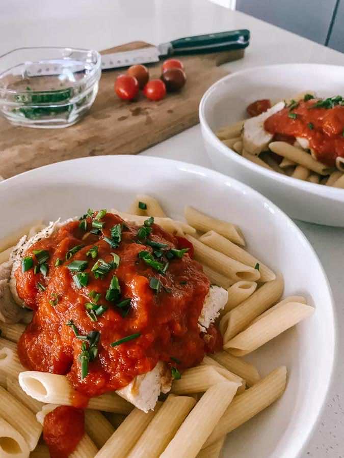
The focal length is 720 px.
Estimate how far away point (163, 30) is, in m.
0.976
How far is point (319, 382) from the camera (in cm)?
39.5
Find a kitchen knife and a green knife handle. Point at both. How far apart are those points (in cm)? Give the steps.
Kitchen knife: pixel (179, 48), depth ~ 83.4 cm
Green knife handle: pixel (211, 42), depth ~ 83.7 cm
Offset across the image ~ 3.8 cm
Depth offset = 83.7 - 83.4 = 0.3 cm
Total distance = sqrt(offset across the image**2 + depth offset**2) = sqrt(3.8**2 + 0.3**2) = 3.8 cm
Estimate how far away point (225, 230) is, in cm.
52.0
